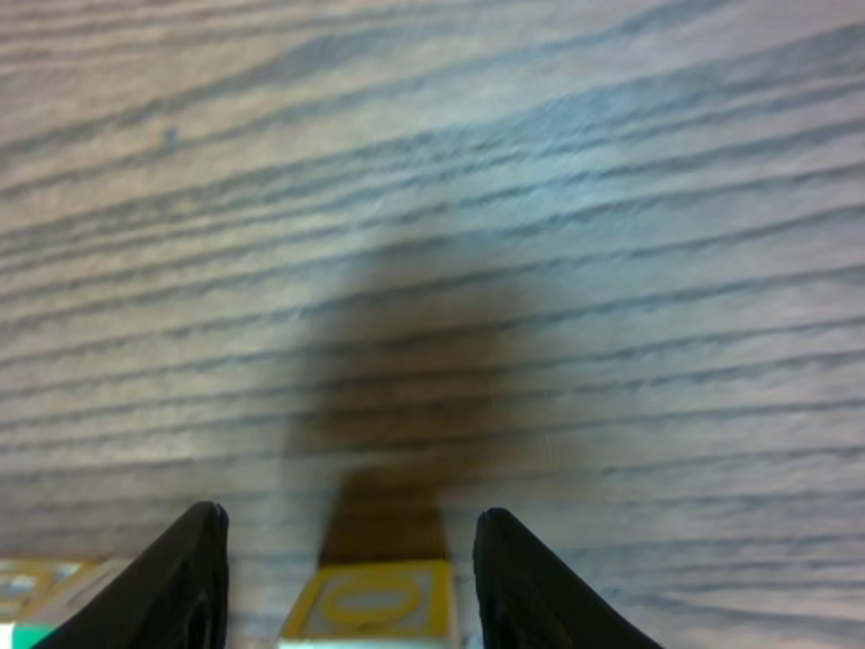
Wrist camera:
To aim the arm at the small cube, jog it 2 millimeters right and 20 millimeters down.
In camera coordinates, the small cube has a depth of 106 millimeters.
